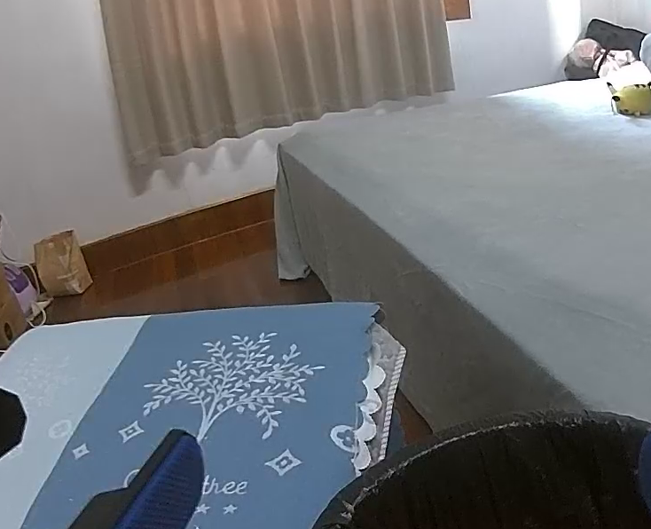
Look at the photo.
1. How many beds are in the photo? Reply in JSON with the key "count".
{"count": 1}
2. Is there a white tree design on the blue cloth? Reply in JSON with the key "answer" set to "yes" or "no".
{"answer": "yes"}
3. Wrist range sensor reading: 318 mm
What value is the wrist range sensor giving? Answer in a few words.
318 mm
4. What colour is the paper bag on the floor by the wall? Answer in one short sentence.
The paper bag is brown.
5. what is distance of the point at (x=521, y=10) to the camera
259 cm
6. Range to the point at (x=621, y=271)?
70 cm
